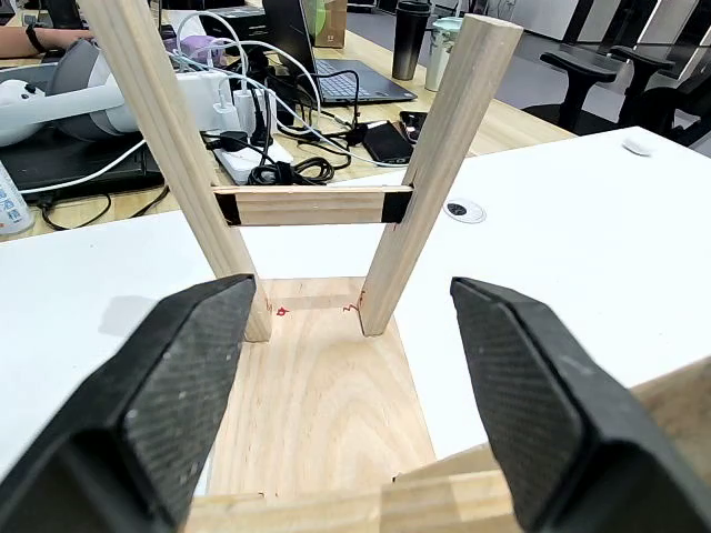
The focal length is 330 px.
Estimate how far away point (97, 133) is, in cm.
45.8
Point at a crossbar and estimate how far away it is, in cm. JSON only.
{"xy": [312, 204], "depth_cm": 21.2}
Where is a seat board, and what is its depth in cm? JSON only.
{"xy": [317, 412], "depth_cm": 24.9}
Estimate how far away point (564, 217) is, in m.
0.486
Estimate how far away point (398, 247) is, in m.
0.238
